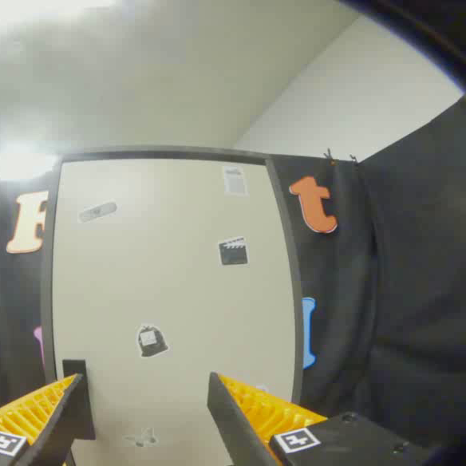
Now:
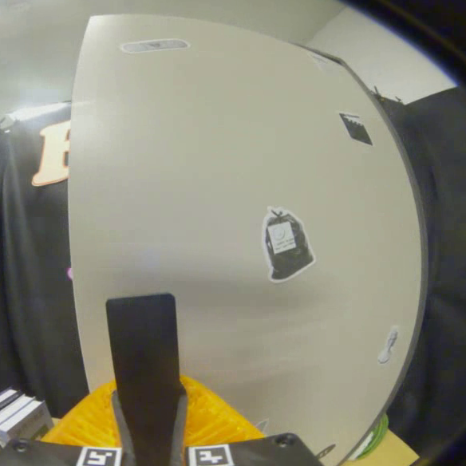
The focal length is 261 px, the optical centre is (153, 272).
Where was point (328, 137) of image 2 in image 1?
[202, 261]
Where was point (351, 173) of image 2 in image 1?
[215, 284]
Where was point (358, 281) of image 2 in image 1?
[212, 354]
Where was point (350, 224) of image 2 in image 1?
[206, 320]
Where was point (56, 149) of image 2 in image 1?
[29, 220]
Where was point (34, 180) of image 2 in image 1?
[9, 247]
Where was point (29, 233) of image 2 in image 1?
[1, 292]
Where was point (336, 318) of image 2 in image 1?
[194, 376]
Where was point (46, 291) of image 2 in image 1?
[13, 344]
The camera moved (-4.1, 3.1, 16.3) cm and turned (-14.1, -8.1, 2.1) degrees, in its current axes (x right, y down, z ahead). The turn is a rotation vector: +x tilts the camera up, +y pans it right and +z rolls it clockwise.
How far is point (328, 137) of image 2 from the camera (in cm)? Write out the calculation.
Match in image 1: (202, 261)
Lens distortion: too large to triangulate
Estimated depth ≈ 16.0 cm
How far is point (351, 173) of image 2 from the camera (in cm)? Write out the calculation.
Match in image 1: (215, 284)
Lens distortion: too large to triangulate
Estimated depth ≈ 16.2 cm
